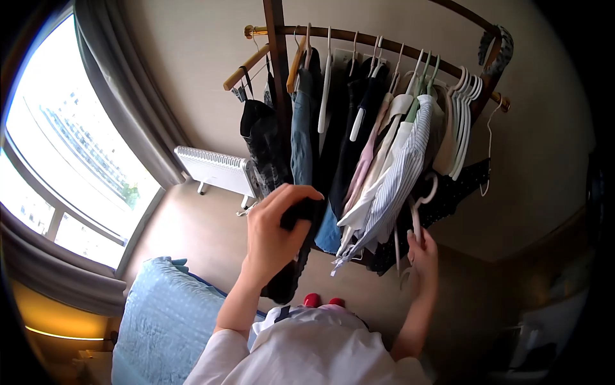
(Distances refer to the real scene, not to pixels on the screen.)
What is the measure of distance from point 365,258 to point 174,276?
1164 mm

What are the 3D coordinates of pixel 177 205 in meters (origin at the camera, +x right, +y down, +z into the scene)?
(-1.189, 0.075, 1.671)

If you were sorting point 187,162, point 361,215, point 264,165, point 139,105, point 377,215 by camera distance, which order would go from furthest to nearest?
1. point 187,162
2. point 139,105
3. point 264,165
4. point 361,215
5. point 377,215

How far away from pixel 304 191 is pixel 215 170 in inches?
55.16

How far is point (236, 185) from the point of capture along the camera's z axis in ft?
4.92

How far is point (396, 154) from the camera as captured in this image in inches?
14.87

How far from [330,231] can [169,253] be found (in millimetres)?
1508

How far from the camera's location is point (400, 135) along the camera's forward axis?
357mm

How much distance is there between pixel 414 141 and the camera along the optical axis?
312mm

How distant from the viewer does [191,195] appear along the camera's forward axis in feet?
5.69

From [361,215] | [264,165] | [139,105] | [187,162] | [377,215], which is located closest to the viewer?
[377,215]

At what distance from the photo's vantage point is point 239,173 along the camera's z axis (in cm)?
135.7

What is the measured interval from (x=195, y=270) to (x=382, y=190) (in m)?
1.59

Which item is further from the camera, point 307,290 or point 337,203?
point 307,290

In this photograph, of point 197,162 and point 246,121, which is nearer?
point 246,121

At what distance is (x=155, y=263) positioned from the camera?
2.868ft

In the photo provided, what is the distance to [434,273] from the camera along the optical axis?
296 mm

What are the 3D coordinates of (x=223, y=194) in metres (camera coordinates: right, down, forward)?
(-0.697, -0.031, 1.726)

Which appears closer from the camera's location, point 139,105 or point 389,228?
point 389,228

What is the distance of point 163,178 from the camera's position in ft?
5.27

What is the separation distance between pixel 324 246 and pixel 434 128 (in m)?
0.69

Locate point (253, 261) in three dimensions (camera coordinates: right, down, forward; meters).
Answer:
(-0.056, 0.077, 0.227)

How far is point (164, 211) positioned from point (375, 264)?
1.91 meters
